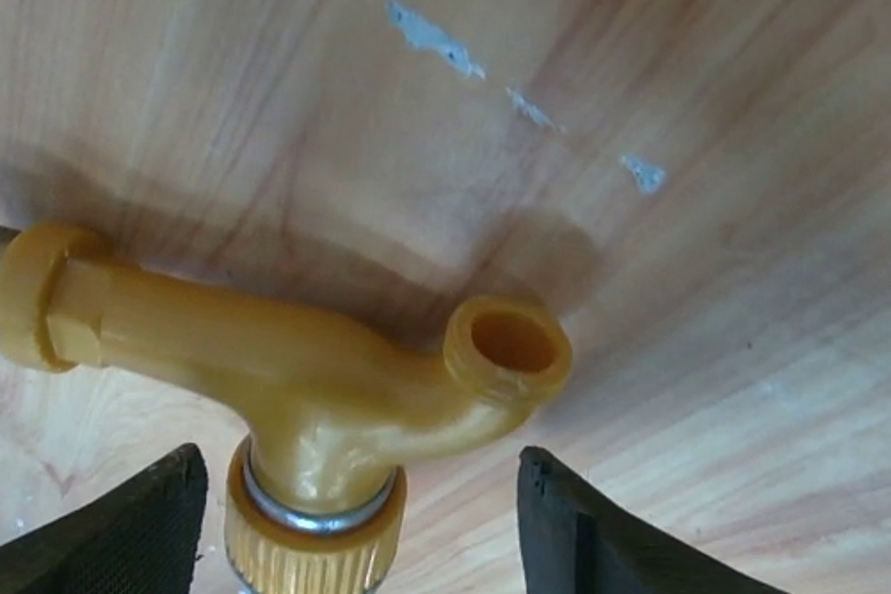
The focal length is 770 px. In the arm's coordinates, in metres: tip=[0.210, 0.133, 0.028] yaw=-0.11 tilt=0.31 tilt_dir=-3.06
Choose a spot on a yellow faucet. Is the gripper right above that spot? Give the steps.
Yellow faucet: at (356, 406)
Spot straight below the gripper: (364, 465)
Error right in the image ≈ 0.001 m
Error up in the image ≈ 0.026 m
Image right, in the arm's axes = (cos(yaw), sin(yaw)) = (cos(-0.11), sin(-0.11)) = (0.994, -0.110)
Image up, in the arm's axes = (-sin(yaw), cos(yaw)) = (0.110, 0.994)
Move = error right · image right + error up · image up = 0.001 · (0.994, -0.110) + 0.026 · (0.110, 0.994) = (0.004, 0.026) m
Target = tip + move = (0.210, 0.133) + (0.004, 0.026) = (0.214, 0.159) m
Distance to move = √(0.004² + 0.026²) = 0.026 m
Lined up (within 0.02 m)? 0.026 ≥ 0.02, so no
